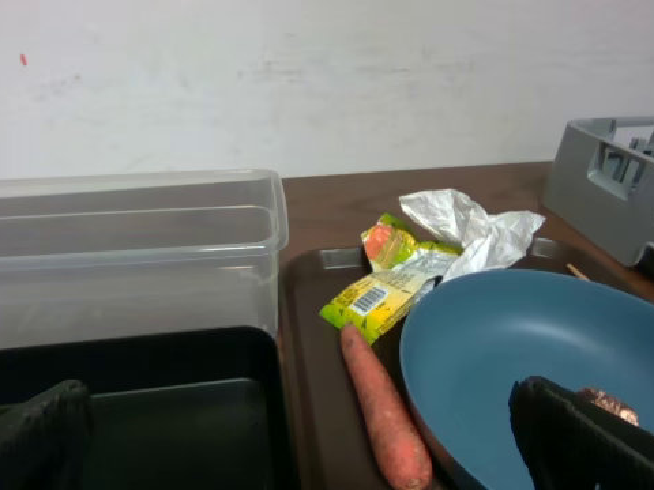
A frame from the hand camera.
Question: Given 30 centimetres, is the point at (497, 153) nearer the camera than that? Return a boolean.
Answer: False

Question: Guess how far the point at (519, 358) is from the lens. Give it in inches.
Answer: 13.0

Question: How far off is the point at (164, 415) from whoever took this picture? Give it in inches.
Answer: 10.9

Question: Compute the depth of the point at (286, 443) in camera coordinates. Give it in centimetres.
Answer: 25.2

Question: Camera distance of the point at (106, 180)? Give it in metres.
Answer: 0.371

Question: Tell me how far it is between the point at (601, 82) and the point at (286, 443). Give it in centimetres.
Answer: 66.8

